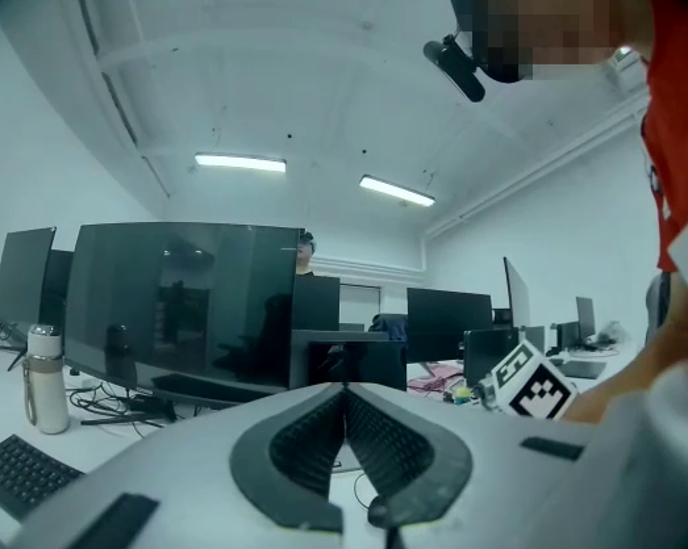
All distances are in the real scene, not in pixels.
I'm wondering how far point x=233, y=377 is from point x=288, y=120.

~2.98 metres

Please determine how far apart point x=244, y=147 and point x=388, y=255 are.

~3.11 metres

distance camera point x=244, y=147

~2.57 metres

Range to point x=209, y=137?

~2.30 metres

Find the depth of point x=388, y=255.

~3.76 metres

Along the viewing direction, how far away is point x=182, y=208?

~3.10 metres

